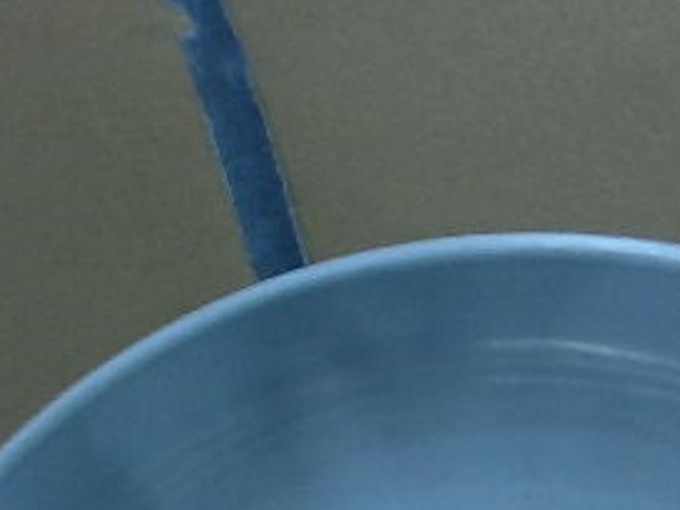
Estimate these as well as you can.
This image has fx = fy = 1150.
Which is closer to where the photo was taken from, point 556,483 or point 325,48?

Point 556,483

Which is closer to where the photo was taken from, point 636,302 or point 320,235?

Point 636,302

What's the distance to point 287,217 from the camera position?

18.7 cm

Report the depth value at point 511,471.

16.4 cm

Quick one: depth of point 123,463?

16.4 cm

Estimate, in the real 3D scene, the distance from point 636,302 to point 511,471.

3.2 cm

